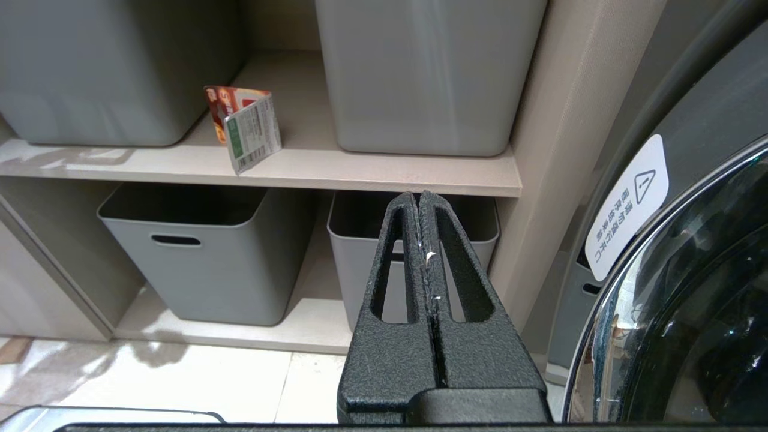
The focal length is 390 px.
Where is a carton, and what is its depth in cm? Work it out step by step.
Location: (246, 122)
Edges: (237, 87), (256, 164)
Apparent size = √((256 - 237)² + (164 - 87)²) = 79 px
Physical size ≈ 10.3 cm
Distance = focal length × physical size / apparent size = 390 × 10.3 / 79 = 50.8 cm
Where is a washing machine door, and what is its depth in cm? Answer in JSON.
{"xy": [690, 300], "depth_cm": 19.3}
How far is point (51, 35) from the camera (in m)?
0.43
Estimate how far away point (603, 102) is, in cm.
34.2
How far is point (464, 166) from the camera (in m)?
0.51
